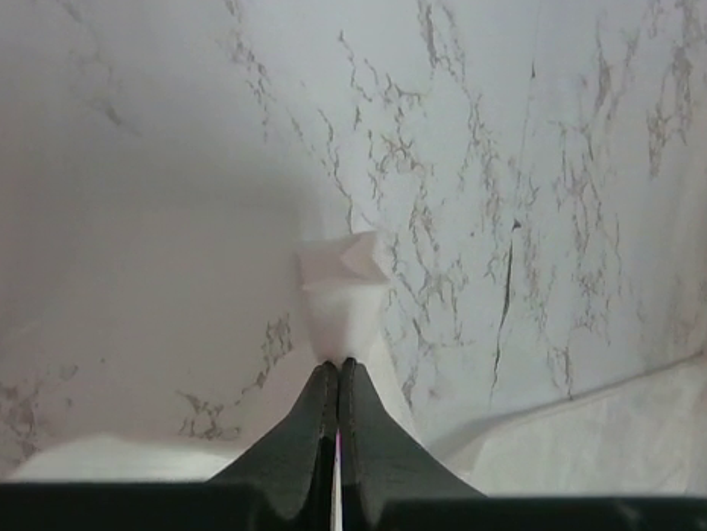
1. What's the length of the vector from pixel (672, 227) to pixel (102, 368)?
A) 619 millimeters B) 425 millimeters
B)
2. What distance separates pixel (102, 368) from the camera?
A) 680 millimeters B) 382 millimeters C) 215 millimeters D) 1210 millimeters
C)
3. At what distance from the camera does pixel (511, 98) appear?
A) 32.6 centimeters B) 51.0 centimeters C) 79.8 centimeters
A)
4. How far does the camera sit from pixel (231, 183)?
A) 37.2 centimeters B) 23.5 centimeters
B)
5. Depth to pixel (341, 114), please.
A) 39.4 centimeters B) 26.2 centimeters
B)
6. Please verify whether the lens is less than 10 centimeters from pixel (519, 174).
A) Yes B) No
B)
